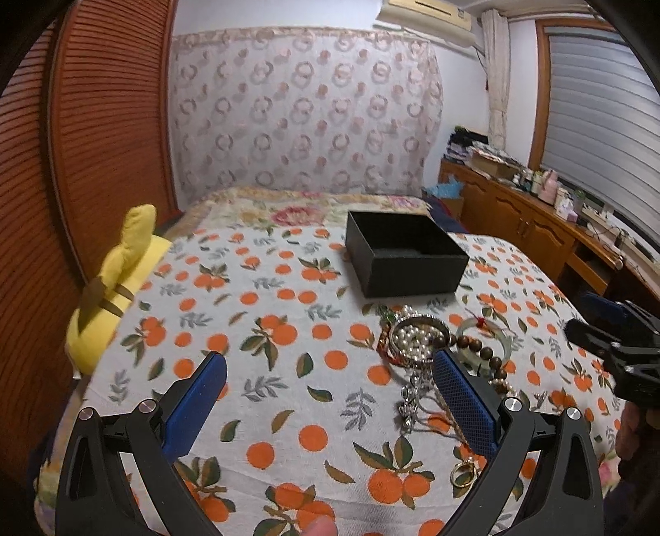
**which is nearer, the wooden cabinet @ [536, 230] or pixel [513, 333]**
pixel [513, 333]

**which is nearer, the orange-print cloth @ [268, 341] or the floral blanket @ [305, 206]**
orange-print cloth

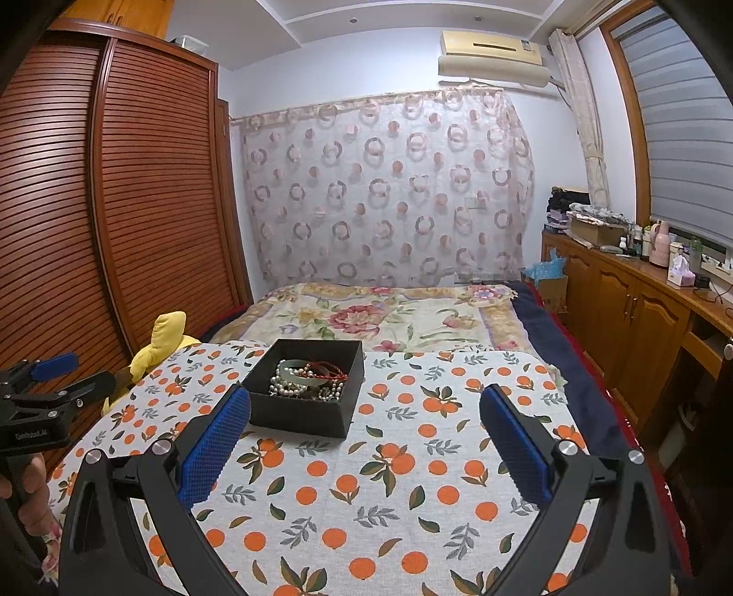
**which is nearer, pixel [441, 507] or the jewelry @ [307, 378]**
pixel [441, 507]

**which is nearer, pixel [378, 80] or pixel [256, 419]**
pixel [256, 419]

